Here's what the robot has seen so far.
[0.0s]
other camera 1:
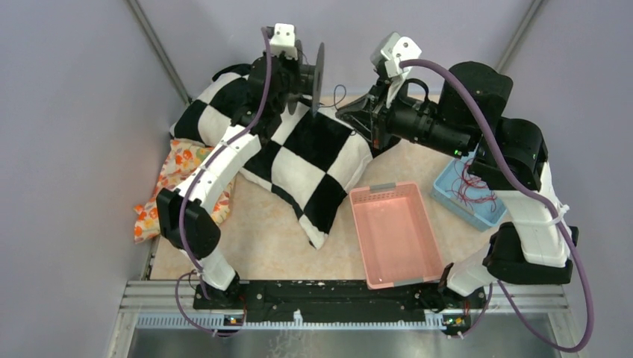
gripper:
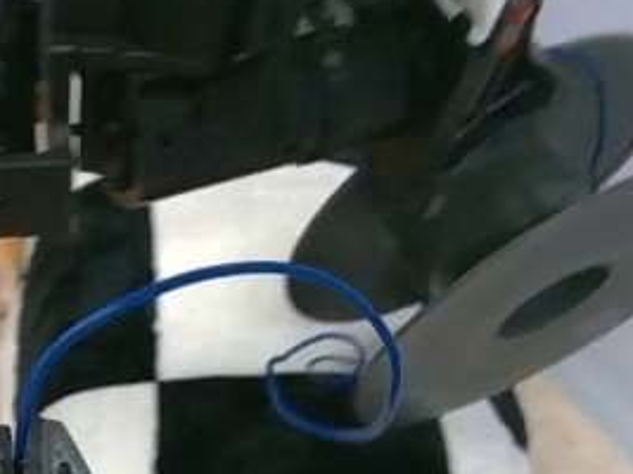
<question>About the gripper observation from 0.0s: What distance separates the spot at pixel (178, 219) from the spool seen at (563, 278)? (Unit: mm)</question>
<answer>265 millimetres.</answer>
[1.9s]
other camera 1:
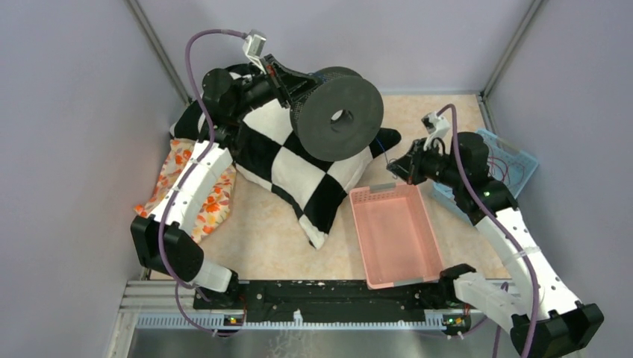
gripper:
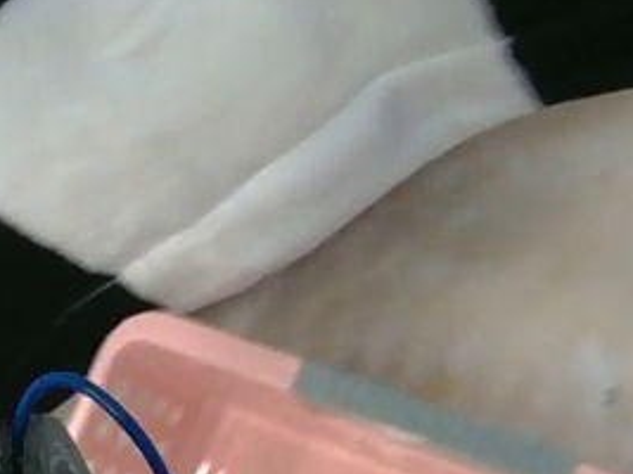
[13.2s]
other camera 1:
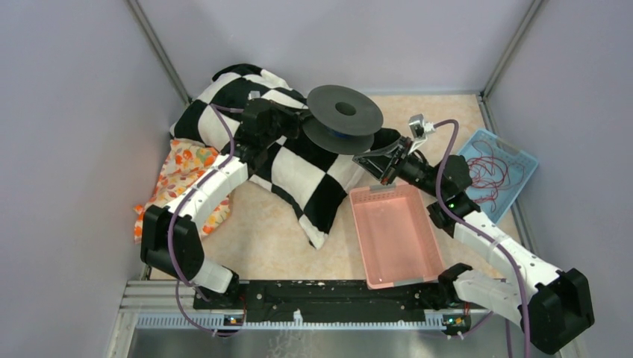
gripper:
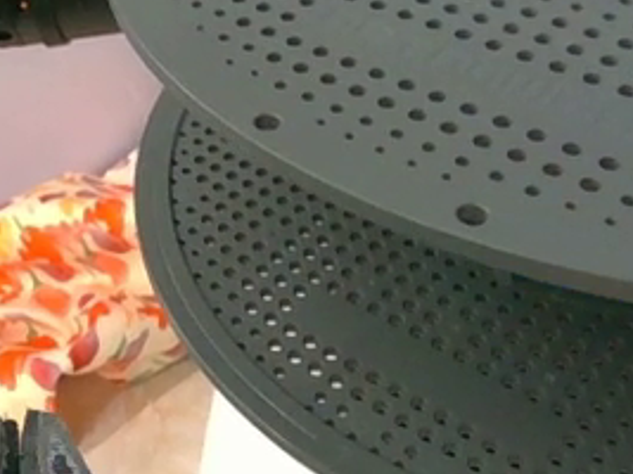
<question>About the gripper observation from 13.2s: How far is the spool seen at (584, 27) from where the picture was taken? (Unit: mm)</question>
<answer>158 millimetres.</answer>
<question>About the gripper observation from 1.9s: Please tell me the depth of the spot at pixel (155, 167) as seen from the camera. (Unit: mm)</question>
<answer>314 millimetres.</answer>
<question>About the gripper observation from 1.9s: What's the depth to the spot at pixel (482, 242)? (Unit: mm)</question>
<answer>407 millimetres.</answer>
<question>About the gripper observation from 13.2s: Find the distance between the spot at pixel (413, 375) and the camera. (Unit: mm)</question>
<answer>197 millimetres.</answer>
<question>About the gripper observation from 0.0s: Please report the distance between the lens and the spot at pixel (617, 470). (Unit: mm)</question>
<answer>842 millimetres.</answer>
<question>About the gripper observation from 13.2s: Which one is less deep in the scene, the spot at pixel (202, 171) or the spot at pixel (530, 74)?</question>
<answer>The spot at pixel (530, 74).</answer>
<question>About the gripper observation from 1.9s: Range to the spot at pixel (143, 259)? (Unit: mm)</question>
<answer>348 millimetres.</answer>
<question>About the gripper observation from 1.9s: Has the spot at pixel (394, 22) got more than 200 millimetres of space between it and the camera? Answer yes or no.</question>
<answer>Yes.</answer>
